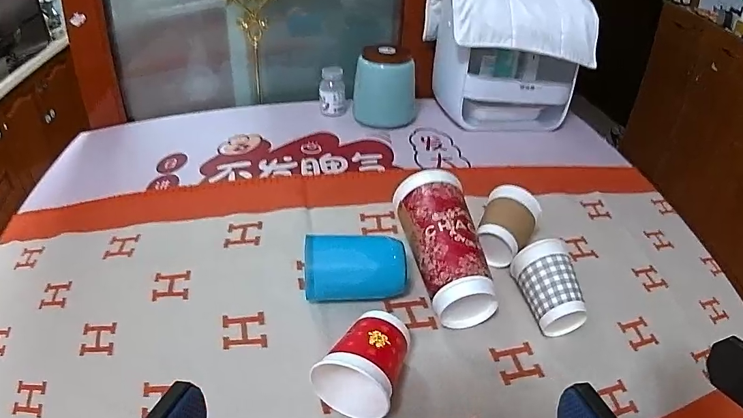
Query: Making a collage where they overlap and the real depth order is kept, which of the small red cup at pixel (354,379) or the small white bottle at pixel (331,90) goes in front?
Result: the small red cup
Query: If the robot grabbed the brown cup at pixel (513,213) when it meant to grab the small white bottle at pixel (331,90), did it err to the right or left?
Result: right
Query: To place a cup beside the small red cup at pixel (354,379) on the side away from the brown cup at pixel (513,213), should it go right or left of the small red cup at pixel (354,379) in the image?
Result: left
